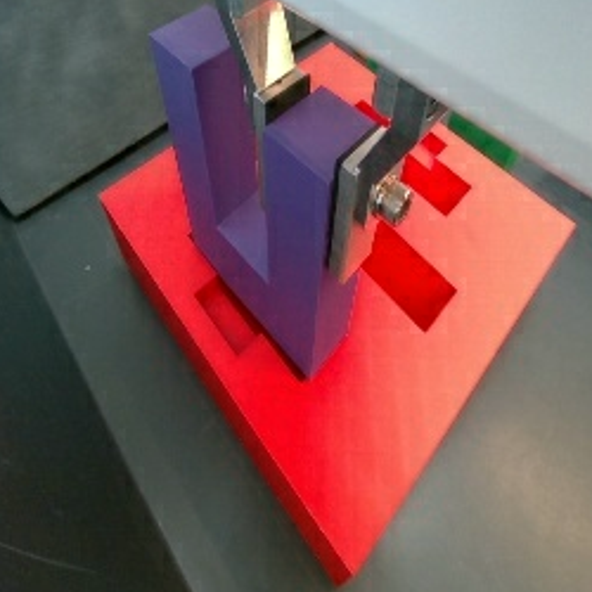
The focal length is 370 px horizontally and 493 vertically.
The spot at pixel (481,396) sits 25.1 cm from the camera.
The spot at pixel (396,432) sits 18.3 cm from the camera.
The spot at pixel (429,178) sits 28.8 cm from the camera.
The spot at pixel (103,181) sits 32.8 cm from the camera.
